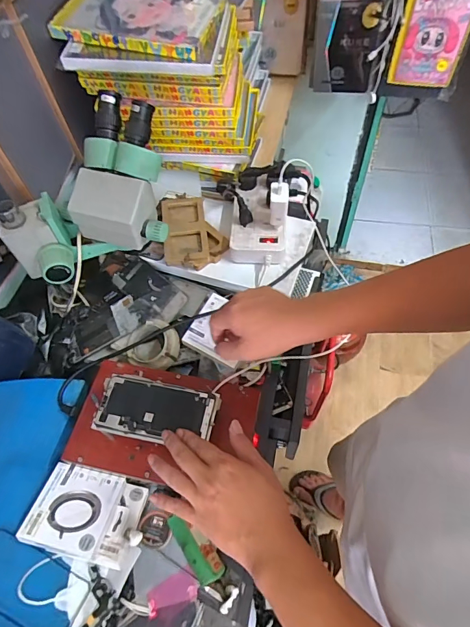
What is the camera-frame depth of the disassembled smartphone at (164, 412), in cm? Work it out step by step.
Edges: (100, 400), (213, 425)
True size across the line of sight ≈ 15.6 cm
Apparent size = √((213 - 100)² + (425 - 400)²) = 116 px
Focal length ≈ 400 px
Distance = focal length × true size / apparent size = 400 × 15.6 / 116 = 53.8 cm
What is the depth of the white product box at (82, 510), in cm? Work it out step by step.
Edges: (25, 518), (139, 552)
True size across the line of sight ≈ 16.4 cm
Apparent size = √((139 - 25)² + (552 - 518)²) = 119 px
Distance = focal length × true size / apparent size = 400 × 16.4 / 119 = 55.1 cm
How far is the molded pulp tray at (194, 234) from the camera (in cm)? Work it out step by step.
Edges: (194, 197), (194, 270)
True size across the line of sight ≈ 13.9 cm
Apparent size = 270 - 197 = 73 px
Distance = focal length × true size / apparent size = 400 × 13.9 / 73 = 76.2 cm
